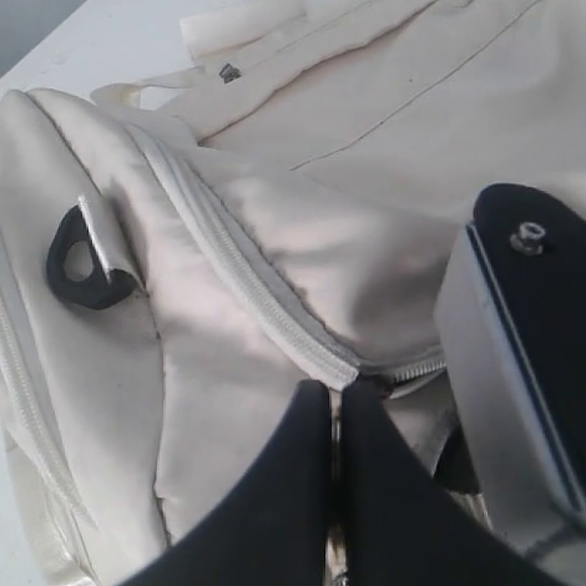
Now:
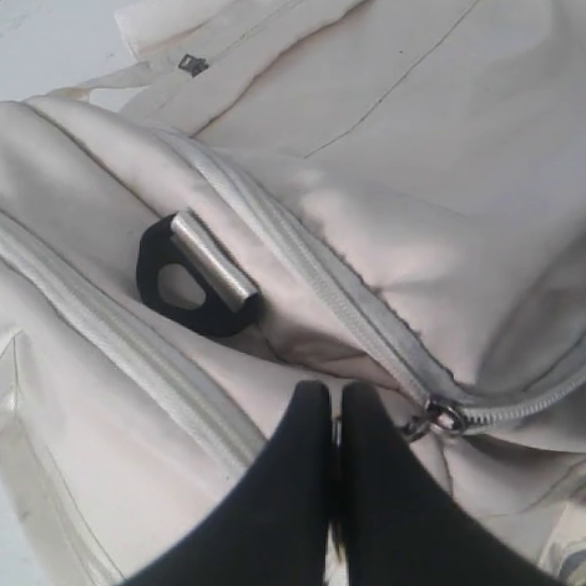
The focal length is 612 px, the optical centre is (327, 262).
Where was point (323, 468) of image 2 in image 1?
on the gripper
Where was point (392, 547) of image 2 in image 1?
on the gripper
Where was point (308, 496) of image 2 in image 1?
on the gripper
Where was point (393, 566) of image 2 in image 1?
on the gripper
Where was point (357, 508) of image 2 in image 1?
on the gripper
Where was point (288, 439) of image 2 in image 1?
on the gripper
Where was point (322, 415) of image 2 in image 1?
on the gripper
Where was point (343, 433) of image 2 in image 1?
on the gripper
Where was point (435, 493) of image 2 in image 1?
on the gripper
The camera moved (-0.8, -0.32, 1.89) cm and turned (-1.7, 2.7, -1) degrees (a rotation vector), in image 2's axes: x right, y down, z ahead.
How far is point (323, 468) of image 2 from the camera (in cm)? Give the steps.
Same point in image 1: it moves with the camera, so can't triangulate
Estimated depth: about 8.8 cm
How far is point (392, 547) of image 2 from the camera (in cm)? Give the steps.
Same point in image 1: it moves with the camera, so can't triangulate
Estimated depth: about 6.7 cm
